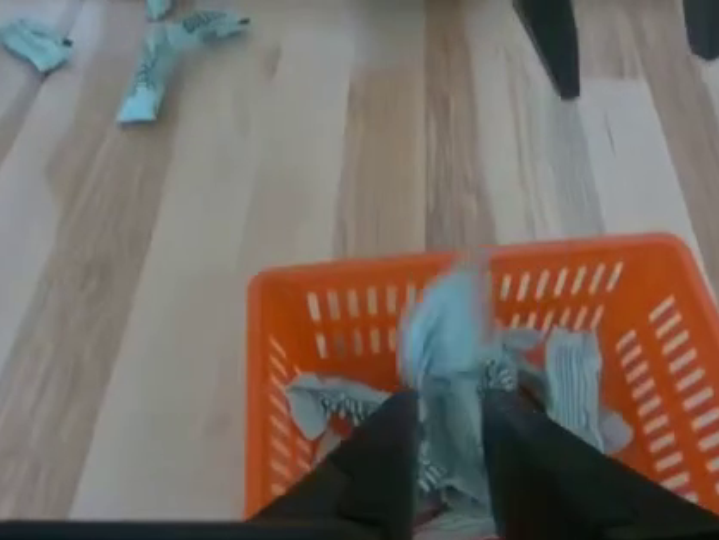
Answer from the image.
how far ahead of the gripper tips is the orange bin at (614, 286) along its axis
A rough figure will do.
0.10 metres.
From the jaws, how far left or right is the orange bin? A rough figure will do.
0.07 metres to the right.
